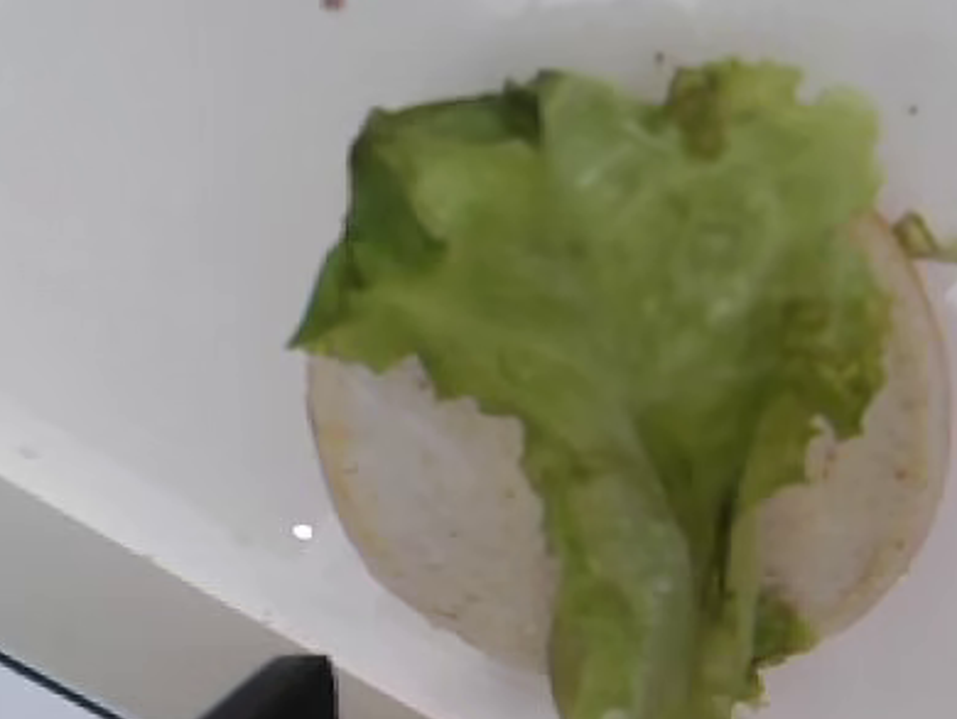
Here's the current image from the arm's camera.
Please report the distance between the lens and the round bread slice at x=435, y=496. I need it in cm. The depth of the round bread slice at x=435, y=496 is 17.8 cm.
